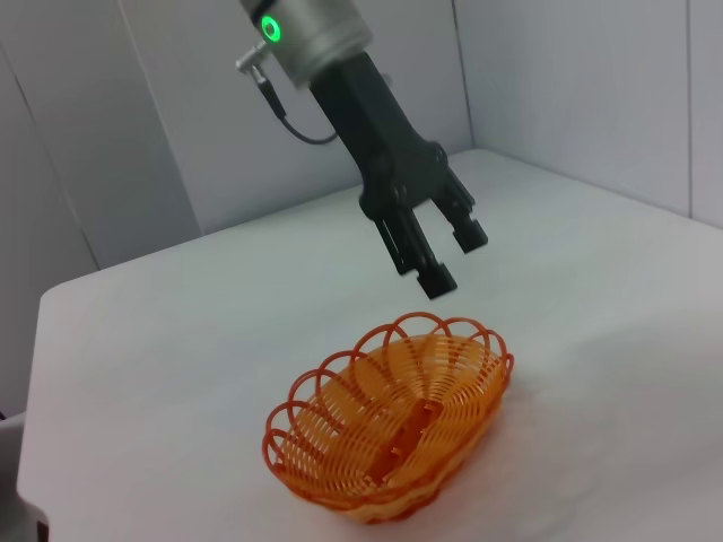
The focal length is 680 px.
From where the picture was taken, the basket at pixel (340,395) is about 44.3 centimetres away.
The distance from the camera to the spot at pixel (43,226) is 115.4 centimetres.
The estimated depth of the spot at pixel (590,314) from the camera is 50.6 centimetres.
Between the spot at pixel (633,142) and the spot at pixel (77,23), the one that comes first in depth is the spot at pixel (633,142).
Relative to the camera, the spot at pixel (653,197) sits at a depth of 64.8 centimetres.
The nearer to the camera, of the spot at pixel (480,367) and the spot at pixel (118,120), is the spot at pixel (480,367).
The actual distance between the spot at pixel (480,367) and the spot at pixel (43,226) is close to 95.8 centimetres.
